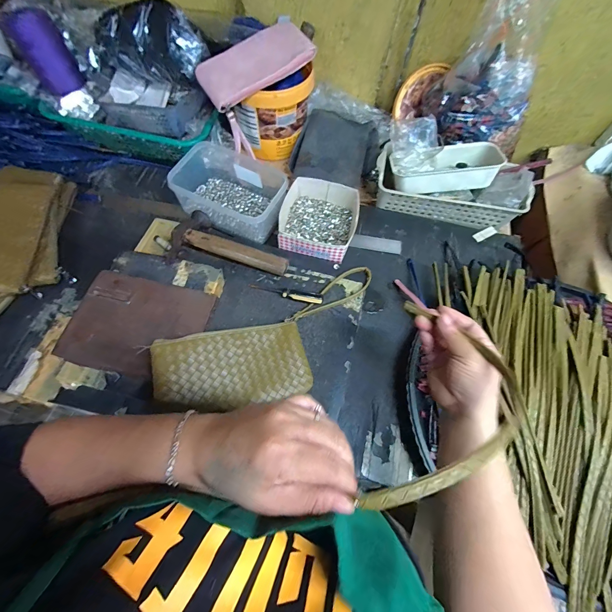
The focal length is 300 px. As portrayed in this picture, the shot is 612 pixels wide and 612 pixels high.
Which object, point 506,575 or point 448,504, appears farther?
point 448,504

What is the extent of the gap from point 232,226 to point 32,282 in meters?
0.33

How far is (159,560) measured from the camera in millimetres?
162

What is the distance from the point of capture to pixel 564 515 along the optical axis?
0.37m

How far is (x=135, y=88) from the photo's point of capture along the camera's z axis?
0.60 meters

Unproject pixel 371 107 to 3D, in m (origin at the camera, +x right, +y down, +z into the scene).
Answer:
(0.154, -0.464, 0.698)

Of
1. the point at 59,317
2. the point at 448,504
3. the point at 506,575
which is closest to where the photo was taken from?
the point at 506,575

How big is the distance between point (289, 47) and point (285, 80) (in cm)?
4.8

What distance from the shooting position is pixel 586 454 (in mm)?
388

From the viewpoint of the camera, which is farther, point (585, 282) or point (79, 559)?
point (585, 282)

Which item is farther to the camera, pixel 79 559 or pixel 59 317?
pixel 59 317

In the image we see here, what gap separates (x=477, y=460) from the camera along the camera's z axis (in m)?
0.19

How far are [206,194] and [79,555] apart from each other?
57.5cm

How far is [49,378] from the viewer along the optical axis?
17.85 inches

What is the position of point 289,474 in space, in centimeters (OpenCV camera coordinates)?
(-0.9, 9.8, 17.4)

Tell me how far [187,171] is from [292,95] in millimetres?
245

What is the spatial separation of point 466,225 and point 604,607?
1.920 ft

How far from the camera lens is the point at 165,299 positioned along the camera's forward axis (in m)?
0.43

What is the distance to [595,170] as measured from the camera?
0.66 metres

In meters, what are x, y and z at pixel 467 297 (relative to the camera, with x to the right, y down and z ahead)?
(0.267, -0.014, 0.493)

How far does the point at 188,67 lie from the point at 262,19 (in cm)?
20.2

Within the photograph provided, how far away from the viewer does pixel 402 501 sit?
184mm

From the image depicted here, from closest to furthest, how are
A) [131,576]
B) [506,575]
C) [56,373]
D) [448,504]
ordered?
1. [131,576]
2. [506,575]
3. [448,504]
4. [56,373]
